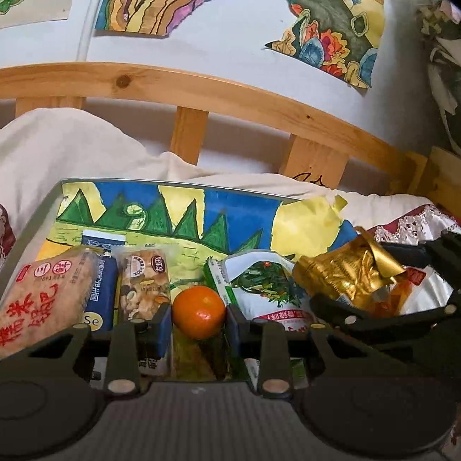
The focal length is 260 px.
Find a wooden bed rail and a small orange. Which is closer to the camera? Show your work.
Wooden bed rail: at (322, 144), depth ≈ 38.2 cm
Small orange: at (198, 309), depth ≈ 14.2 cm
Compare the depths: 14.2 < 38.2
Closer: small orange
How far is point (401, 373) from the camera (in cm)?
5.1
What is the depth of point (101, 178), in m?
0.288
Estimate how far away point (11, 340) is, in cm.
12.4
